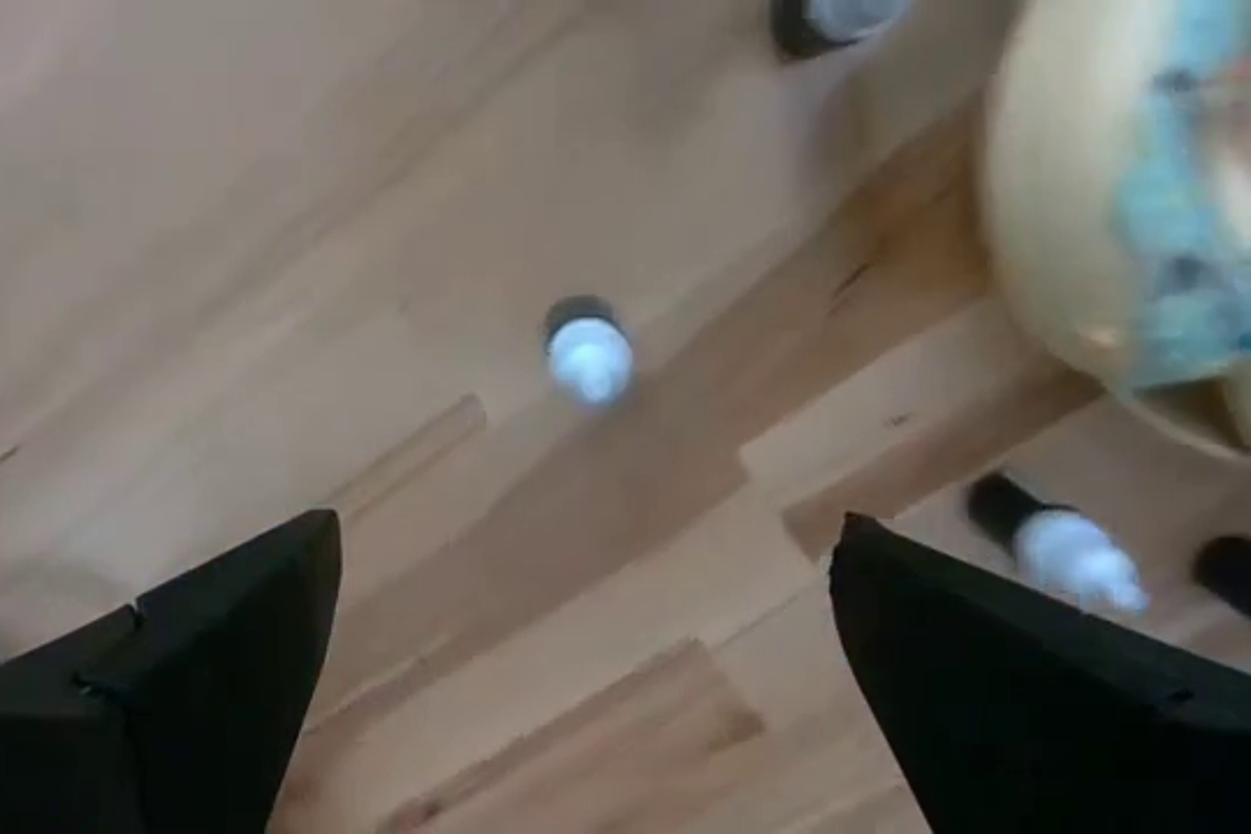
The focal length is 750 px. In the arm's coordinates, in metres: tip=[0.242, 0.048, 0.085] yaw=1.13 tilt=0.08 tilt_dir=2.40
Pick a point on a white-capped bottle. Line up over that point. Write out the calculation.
White-capped bottle: pixel (589, 360)
Where the gripper would land: (561, 404)
Offset right in the picture ≈ 0.003 m
Offset up in the picture ≈ 0.020 m
Picture right, in the arm's axes = (cos(yaw), sin(yaw)) = (cos(1.13), sin(1.13)) = (0.427, 0.904)
Picture up, in the arm's axes = (-sin(yaw), cos(yaw)) = (-0.904, 0.427)
Move = offset right * picture right + offset up * picture up = 0.003 * (0.427, 0.904) + 0.020 * (-0.904, 0.427) = (-0.017, 0.011) m
New position = tip + move = (0.242, 0.048) + (-0.017, 0.011) = (0.225, 0.059) m
Length of the move = sqrt((-0.017)^2 + 0.011^2) = 0.02025 m
Lined up to begin with (within 0.02 m)? 0.02025 >= 0.02, so no
